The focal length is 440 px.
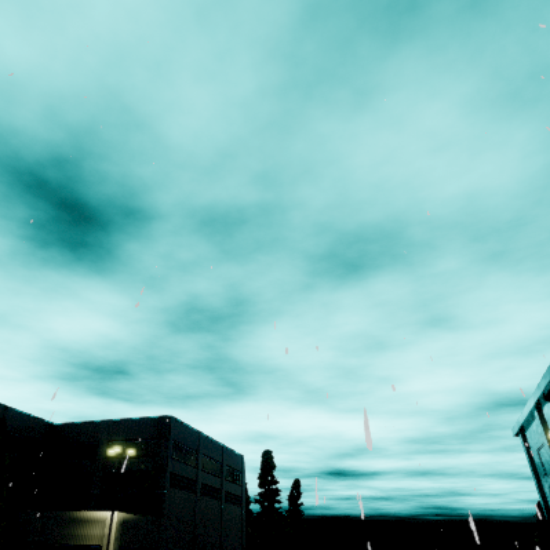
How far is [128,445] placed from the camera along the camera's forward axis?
4782cm

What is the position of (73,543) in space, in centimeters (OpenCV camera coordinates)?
(-1759, 2303, 3591)

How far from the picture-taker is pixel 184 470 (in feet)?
162

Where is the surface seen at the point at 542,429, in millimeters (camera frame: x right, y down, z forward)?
(23901, 14339, 45561)

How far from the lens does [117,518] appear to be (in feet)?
118

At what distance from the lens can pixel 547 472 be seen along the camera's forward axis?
49.3 m

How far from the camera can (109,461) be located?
155 feet

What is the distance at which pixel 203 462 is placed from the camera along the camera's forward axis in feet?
180

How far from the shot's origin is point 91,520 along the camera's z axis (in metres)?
36.6

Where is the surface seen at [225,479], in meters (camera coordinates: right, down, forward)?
(-7.64, 27.94, 60.43)

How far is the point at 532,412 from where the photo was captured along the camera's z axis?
47084mm

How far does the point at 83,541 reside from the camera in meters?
35.8
